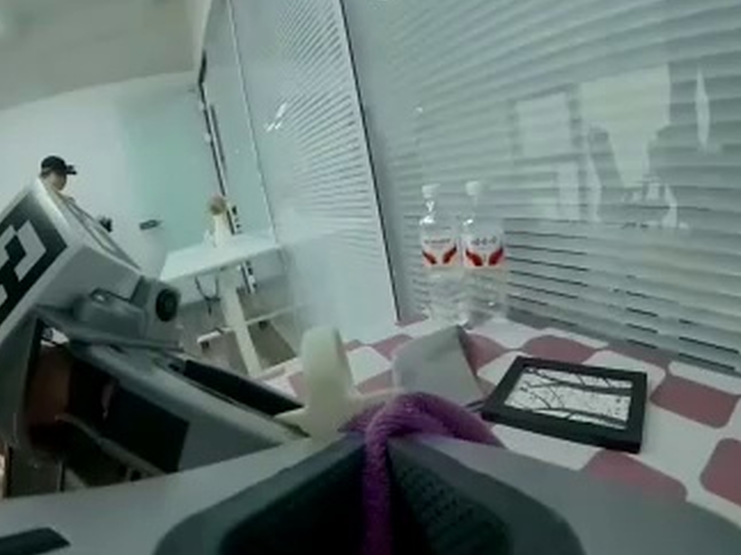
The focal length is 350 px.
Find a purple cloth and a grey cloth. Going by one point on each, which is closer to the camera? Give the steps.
Purple cloth: pixel (409, 413), depth ≈ 10.5 cm
Grey cloth: pixel (434, 365), depth ≈ 41.6 cm
Depths: 10.5 < 41.6
Closer: purple cloth
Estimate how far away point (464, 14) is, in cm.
47.0
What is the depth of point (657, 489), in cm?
19.4
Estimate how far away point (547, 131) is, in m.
0.43
